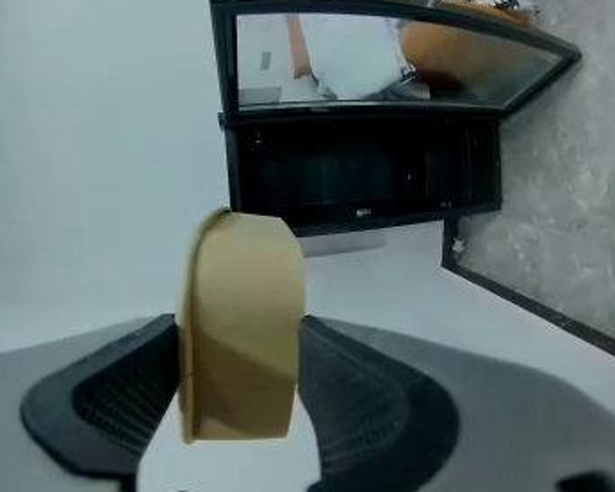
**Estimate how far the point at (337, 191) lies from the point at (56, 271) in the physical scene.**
The distance is about 1332 mm.

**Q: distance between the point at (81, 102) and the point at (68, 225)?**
approx 553 mm

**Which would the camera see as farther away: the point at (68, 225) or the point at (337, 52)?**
The point at (68, 225) is deeper.

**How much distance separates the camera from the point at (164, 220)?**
986 mm or so.

